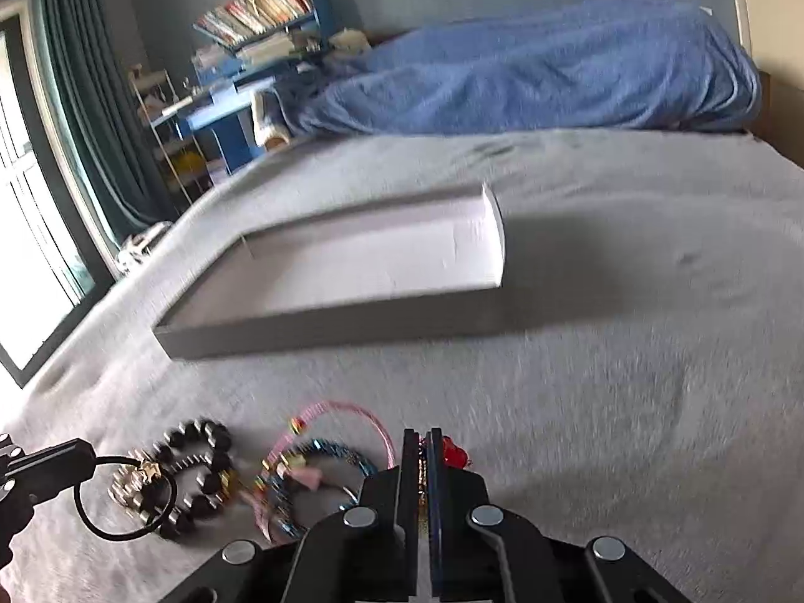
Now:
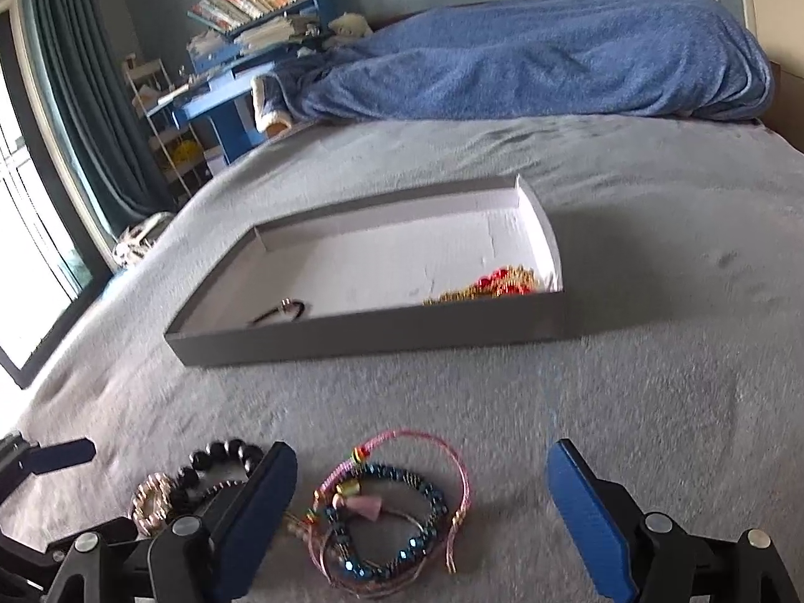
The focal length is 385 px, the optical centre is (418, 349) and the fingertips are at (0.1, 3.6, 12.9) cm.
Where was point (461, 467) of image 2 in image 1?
[389, 444]
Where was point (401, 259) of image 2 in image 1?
[371, 263]
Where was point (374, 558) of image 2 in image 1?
[310, 523]
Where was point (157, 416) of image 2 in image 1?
[142, 402]
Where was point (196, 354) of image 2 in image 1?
[179, 346]
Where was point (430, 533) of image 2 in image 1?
[360, 502]
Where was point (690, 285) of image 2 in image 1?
[645, 284]
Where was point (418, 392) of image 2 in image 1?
[367, 379]
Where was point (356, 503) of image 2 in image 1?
[299, 474]
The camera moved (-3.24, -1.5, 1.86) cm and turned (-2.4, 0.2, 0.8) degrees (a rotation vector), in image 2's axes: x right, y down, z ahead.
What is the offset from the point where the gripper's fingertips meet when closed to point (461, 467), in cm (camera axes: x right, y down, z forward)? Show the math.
In image 1: (389, 444)
Lens distortion: small
With the camera's turn undone = (389, 444) rotated by (2.4, -0.2, -0.8) degrees = (389, 427)
Parallax in x = 389 - 461 = -72 px
Pixels from centre = 389 - 418 = -29 px
Depth = (focal length * move right - pixels from centre * move ahead) / parallax = (385 * (-3.24) - (-29) * 1.86) / (-72) = (-1247.4 - (-53.94)) / (-72) = -1193.46 / (-72) = 16.6 cm
Right of the camera: about 2.0 cm
Down from the camera: about 5.3 cm
From the fingertips = (right, down, depth) - fingertips = (2.0, 5.3, 16.6) - (0.1, 3.6, 12.9) = (1.9, 1.7, 3.7) cm
If I closed now, would that point be between the fingertips? no
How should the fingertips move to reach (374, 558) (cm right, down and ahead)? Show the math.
In image 1: (310, 523)
Lens distortion: too large to triangulate
Depth: about 15.4 cm
Right of the camera: about -2.0 cm
Down from the camera: about 9.4 cm
From the fingertips = (right, down, depth) - fingertips = (-2.0, 9.4, 15.4) - (0.1, 3.6, 12.9) = (-2.1, 5.8, 2.5) cm
If I closed now, would that point be between the fingertips? no
